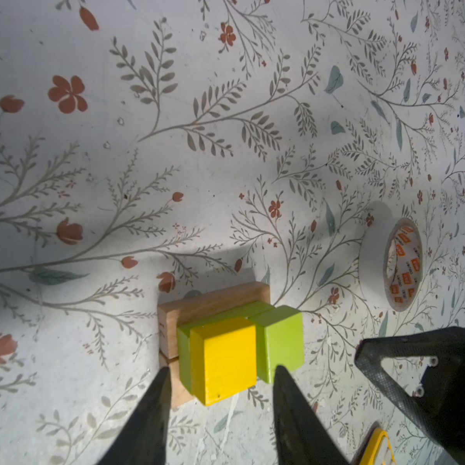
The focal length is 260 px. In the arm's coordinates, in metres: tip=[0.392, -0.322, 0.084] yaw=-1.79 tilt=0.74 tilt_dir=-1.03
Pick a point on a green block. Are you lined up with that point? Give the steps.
Green block: at (279, 325)
Spot straight below the gripper: (161, 336)
Offset right in the picture ~ 0.053 m
Offset up in the picture ~ 0.005 m
Picture right, in the arm's axes = (cos(yaw), sin(yaw)) = (cos(-1.79), sin(-1.79)) = (-0.217, -0.976)
Picture up, in the arm's axes = (-sin(yaw), cos(yaw)) = (0.976, -0.217)
Move = offset right * picture right + offset up * picture up = 0.053 * (-0.217, -0.976) + 0.005 * (0.976, -0.217) = (-0.007, -0.053) m
New position = tip + move = (0.392, -0.322) + (-0.007, -0.053) = (0.385, -0.375) m
Distance to move = sqrt((-0.007)**2 + (-0.053)**2) = 0.053 m
Lined up (within 0.02 m)? 0.053 >= 0.02, so no
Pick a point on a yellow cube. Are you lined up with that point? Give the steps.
Yellow cube: at (222, 343)
Spot straight below the gripper: (161, 336)
Offset right in the picture ~ 0.018 m
Offset up in the picture ~ 0.003 m
Picture right, in the arm's axes = (cos(yaw), sin(yaw)) = (cos(-1.79), sin(-1.79)) = (-0.217, -0.976)
Picture up, in the arm's axes = (-sin(yaw), cos(yaw)) = (0.976, -0.217)
Move = offset right * picture right + offset up * picture up = 0.018 * (-0.217, -0.976) + 0.003 * (0.976, -0.217) = (-0.001, -0.018) m
New position = tip + move = (0.392, -0.322) + (-0.001, -0.018) = (0.391, -0.340) m
Distance to move = sqrt((-0.001)**2 + (-0.018)**2) = 0.018 m
Lined up (within 0.02 m)? 0.018 < 0.02, so yes
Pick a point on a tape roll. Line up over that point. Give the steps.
Tape roll: at (385, 239)
Spot straight below the gripper: (161, 336)
Offset right in the picture ~ 0.220 m
Offset up in the picture ~ 0.048 m
Picture right, in the arm's axes = (cos(yaw), sin(yaw)) = (cos(-1.79), sin(-1.79)) = (-0.217, -0.976)
Picture up, in the arm's axes = (-sin(yaw), cos(yaw)) = (0.976, -0.217)
Move = offset right * picture right + offset up * picture up = 0.220 * (-0.217, -0.976) + 0.048 * (0.976, -0.217) = (-0.001, -0.225) m
New position = tip + move = (0.392, -0.322) + (-0.001, -0.225) = (0.391, -0.547) m
Distance to move = sqrt((-0.001)**2 + (-0.225)**2) = 0.225 m
Already lined up (within 0.02 m)? 0.225 >= 0.02, so no
